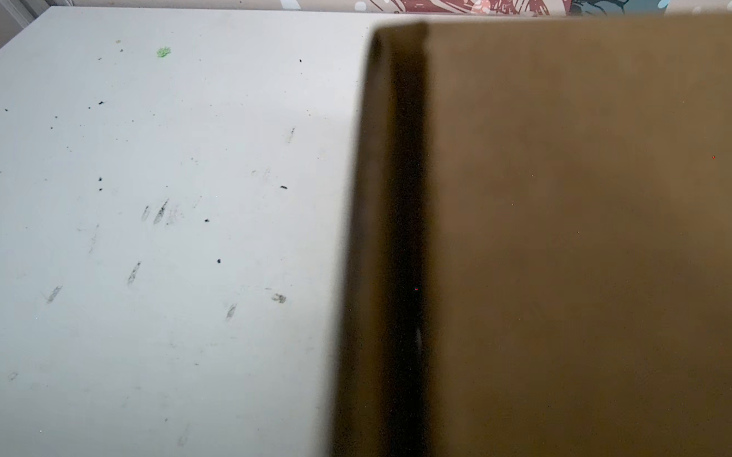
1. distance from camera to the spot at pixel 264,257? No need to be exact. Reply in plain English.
It's about 219 mm away.
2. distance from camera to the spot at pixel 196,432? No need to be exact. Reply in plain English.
It's about 179 mm away.
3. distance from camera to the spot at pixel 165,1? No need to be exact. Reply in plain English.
It's about 422 mm away.
